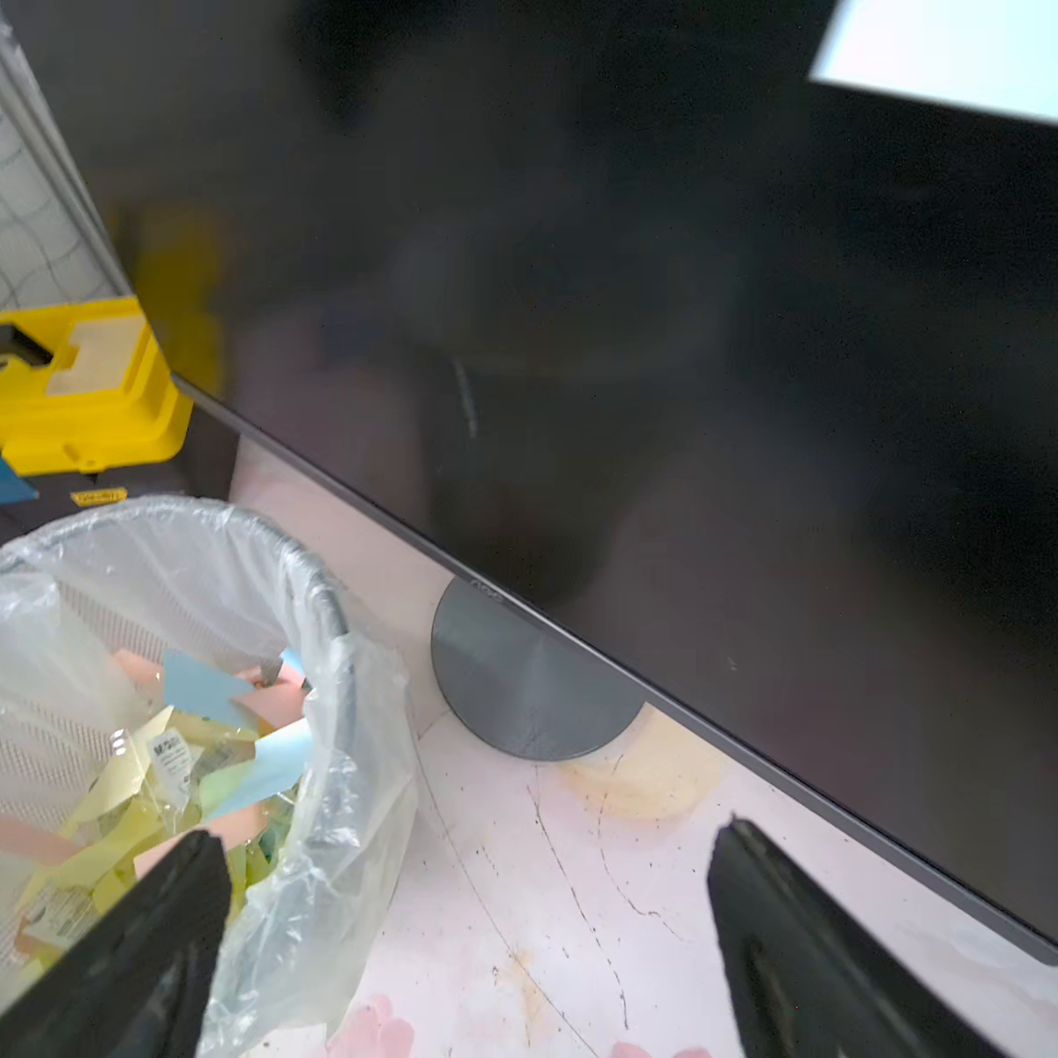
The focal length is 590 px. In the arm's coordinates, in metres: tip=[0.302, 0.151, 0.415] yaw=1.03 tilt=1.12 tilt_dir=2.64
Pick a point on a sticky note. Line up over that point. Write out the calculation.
Sticky note: at (243, 784)
Spot straight below the gripper: (499, 972)
Gap right in the image ≈ -0.136 m
Gap up in the image ≈ 0.070 m
Image right, in the arm's axes = (cos(yaw), sin(yaw)) = (cos(1.03), sin(1.03)) = (0.515, 0.857)
Image up, in the arm's axes = (-sin(yaw), cos(yaw)) = (-0.857, 0.515)
Move = gap right · image right + gap up · image up = -0.136 · (0.515, 0.857) + 0.070 · (-0.857, 0.515) = (-0.130, -0.081) m
New position = tip + move = (0.302, 0.151) + (-0.130, -0.081) = (0.172, 0.070) m
Length of the move = √((-0.130)² + (-0.081)²) = 0.153 m
Lined up already (within 0.02 m)? 0.153 ≥ 0.02, so no
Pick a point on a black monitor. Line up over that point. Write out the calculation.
Black monitor: at (837, 387)
Spot straight below the gripper: (499, 972)
Gap right in the image ≈ 0.100 m
Gap up in the image ≈ 0.109 m
Image right, in the arm's axes = (cos(yaw), sin(yaw)) = (cos(1.03), sin(1.03)) = (0.515, 0.857)
Image up, in the arm's axes = (-sin(yaw), cos(yaw)) = (-0.857, 0.515)
Move = gap right · image right + gap up · image up = 0.100 · (0.515, 0.857) + 0.109 · (-0.857, 0.515) = (-0.042, 0.142) m
New position = tip + move = (0.302, 0.151) + (-0.042, 0.142) = (0.260, 0.293) m
Length of the move = √((-0.042)² + 0.142²) = 0.148 m
Lined up already (within 0.02 m)? 0.148 ≥ 0.02, so no
